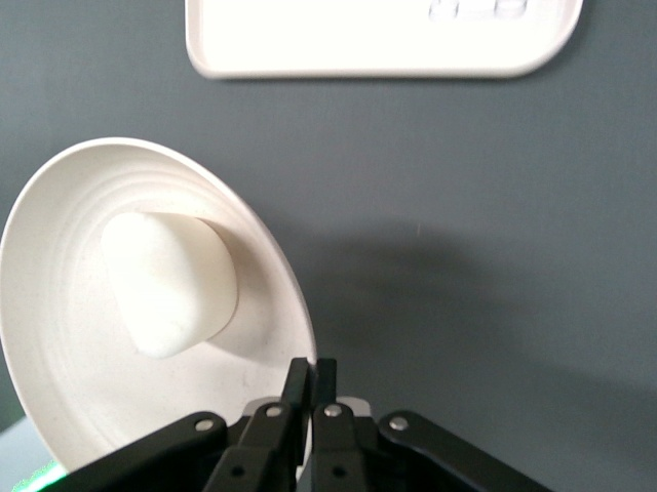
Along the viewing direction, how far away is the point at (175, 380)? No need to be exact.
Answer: 0.21 metres
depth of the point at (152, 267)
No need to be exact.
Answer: 0.15 metres
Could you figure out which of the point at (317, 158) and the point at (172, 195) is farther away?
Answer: The point at (317, 158)
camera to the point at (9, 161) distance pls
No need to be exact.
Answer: 0.54 metres
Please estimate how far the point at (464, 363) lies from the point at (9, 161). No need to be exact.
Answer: 0.63 metres
